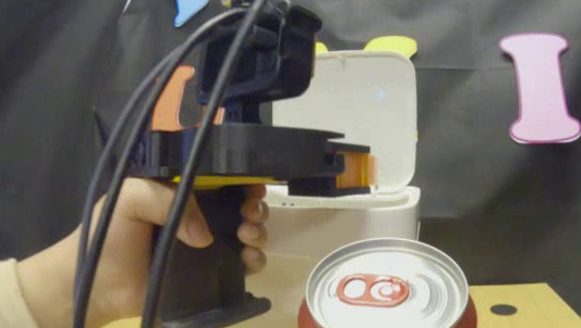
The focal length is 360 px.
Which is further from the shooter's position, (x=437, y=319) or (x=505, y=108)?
(x=505, y=108)

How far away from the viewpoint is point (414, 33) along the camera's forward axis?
2.454 ft

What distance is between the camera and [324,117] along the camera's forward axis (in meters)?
0.44

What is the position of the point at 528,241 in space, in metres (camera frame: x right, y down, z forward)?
(0.510, 0.193, 0.611)

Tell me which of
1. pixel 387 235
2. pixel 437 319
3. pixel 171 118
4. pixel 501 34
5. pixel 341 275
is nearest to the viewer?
pixel 437 319

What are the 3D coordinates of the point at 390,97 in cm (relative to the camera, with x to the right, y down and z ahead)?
(12.0, -9.4, 40.8)

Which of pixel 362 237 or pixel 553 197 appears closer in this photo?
pixel 362 237

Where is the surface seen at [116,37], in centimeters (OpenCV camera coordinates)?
(-70.8, -53.6, 112.4)

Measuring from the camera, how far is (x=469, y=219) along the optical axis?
66.9cm

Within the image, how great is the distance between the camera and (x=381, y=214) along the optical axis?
0.792 feet

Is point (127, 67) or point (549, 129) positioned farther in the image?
point (127, 67)

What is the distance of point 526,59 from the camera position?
2.000ft

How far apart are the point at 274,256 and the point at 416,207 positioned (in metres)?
0.12

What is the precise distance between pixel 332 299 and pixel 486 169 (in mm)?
675

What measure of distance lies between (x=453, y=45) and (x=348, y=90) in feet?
1.50

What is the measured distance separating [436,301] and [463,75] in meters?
0.73

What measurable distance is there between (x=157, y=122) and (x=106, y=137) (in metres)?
0.23

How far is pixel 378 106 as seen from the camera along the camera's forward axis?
41.6 cm

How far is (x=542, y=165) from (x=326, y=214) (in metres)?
0.60

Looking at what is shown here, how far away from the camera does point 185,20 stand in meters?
1.05

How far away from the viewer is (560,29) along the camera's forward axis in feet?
1.86

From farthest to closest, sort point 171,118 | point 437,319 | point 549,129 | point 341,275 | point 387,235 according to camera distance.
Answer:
1. point 171,118
2. point 549,129
3. point 387,235
4. point 341,275
5. point 437,319

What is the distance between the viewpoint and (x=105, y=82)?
1114 mm
